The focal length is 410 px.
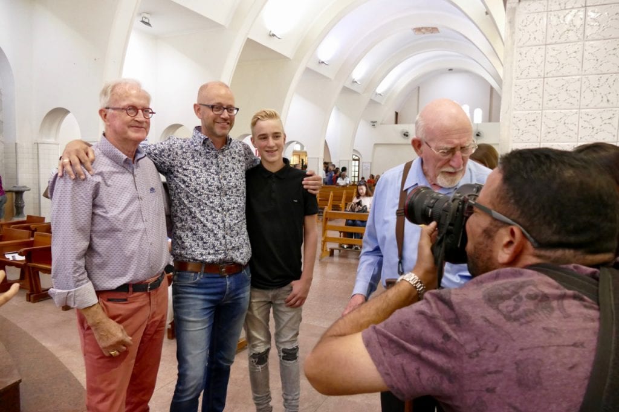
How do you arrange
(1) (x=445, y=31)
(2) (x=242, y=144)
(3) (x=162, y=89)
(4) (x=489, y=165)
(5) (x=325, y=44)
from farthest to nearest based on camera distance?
(1) (x=445, y=31), (5) (x=325, y=44), (3) (x=162, y=89), (4) (x=489, y=165), (2) (x=242, y=144)

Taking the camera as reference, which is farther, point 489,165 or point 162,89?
point 162,89

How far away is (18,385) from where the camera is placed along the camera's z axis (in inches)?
88.8

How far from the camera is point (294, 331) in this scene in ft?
7.43

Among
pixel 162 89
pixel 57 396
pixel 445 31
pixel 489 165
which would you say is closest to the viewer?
pixel 57 396

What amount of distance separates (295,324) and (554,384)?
1.71 meters

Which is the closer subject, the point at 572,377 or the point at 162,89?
the point at 572,377

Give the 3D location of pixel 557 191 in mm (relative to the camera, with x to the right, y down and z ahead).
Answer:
(457, -27, 762)

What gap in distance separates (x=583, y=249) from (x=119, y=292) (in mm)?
1573

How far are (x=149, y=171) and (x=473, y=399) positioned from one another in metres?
1.55

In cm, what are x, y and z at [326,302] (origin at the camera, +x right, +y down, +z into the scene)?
(19, 109, 463)

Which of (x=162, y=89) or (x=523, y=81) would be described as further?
(x=162, y=89)

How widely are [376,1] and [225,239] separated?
13.1 m

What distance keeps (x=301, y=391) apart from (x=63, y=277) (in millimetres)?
1797

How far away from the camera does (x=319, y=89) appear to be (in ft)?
48.5

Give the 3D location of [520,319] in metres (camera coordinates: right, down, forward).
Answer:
(0.35, 0.19, 0.68)

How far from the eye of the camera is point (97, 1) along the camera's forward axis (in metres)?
6.99

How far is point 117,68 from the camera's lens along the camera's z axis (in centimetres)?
708

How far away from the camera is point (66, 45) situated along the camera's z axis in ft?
24.6

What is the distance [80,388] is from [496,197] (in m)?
2.86

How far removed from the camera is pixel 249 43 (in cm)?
1052

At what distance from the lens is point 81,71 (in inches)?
289

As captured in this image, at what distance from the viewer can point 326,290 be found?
514 centimetres
